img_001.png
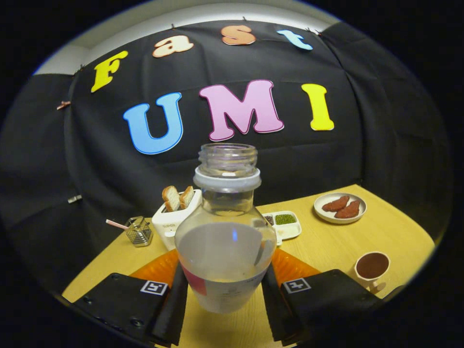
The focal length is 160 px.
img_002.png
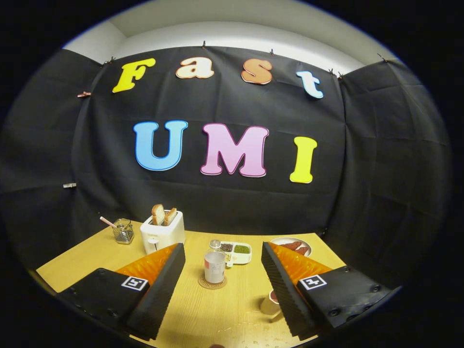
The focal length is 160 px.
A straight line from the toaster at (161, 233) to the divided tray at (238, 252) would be 12.3 inches long.
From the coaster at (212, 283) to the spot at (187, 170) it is 23.8 inches.
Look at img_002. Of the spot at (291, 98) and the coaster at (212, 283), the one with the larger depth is the spot at (291, 98).
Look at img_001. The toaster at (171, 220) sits 13.0 inches from the camera.
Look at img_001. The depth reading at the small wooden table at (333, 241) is 12.7 inches.
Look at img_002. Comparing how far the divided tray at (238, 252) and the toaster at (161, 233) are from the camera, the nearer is the toaster.
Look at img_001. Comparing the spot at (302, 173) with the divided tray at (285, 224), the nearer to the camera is the divided tray at (285, 224).
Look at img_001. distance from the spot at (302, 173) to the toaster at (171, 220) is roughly 24.9 inches
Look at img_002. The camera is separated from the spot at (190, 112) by 30.0 inches.
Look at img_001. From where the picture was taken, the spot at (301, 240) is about 14.6 inches away.
